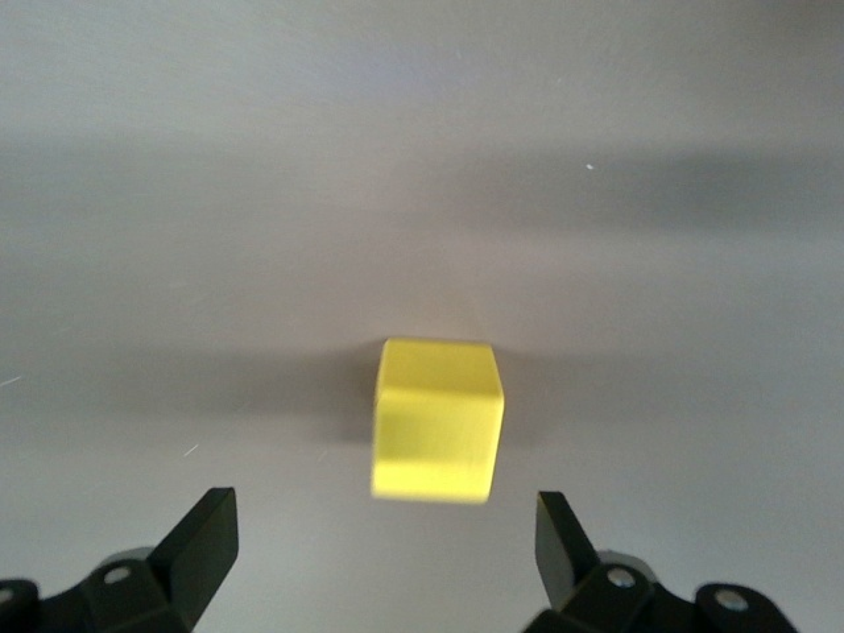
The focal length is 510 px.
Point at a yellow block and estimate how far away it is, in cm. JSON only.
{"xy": [438, 392], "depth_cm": 20.0}
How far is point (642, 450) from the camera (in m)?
0.267
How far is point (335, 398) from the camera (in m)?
0.253
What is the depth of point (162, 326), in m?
0.236
